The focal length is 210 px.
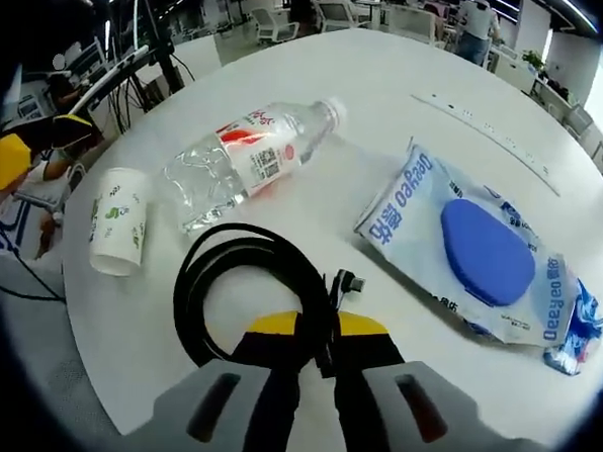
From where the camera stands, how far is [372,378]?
0.05 m

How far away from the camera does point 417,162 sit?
14.7 centimetres

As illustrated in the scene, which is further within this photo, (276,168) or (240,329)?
(276,168)

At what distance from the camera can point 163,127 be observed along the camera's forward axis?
279mm

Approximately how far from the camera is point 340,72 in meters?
0.30

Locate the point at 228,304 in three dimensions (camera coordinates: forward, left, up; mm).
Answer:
(135, 51, -55)

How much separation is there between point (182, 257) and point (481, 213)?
0.819 ft

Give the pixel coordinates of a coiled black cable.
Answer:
(242, 283)

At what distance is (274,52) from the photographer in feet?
1.38

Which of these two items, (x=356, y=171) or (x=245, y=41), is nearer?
(x=356, y=171)

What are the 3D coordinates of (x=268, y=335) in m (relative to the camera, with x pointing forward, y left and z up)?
(0.082, 0.014, -0.047)

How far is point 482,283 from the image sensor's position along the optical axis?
0.10 m

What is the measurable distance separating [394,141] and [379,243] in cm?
12.7

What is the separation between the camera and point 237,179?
145 mm

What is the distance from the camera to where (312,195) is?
0.17 metres

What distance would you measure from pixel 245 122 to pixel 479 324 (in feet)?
0.71

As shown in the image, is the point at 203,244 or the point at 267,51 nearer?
the point at 203,244

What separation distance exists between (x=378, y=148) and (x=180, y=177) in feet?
0.58
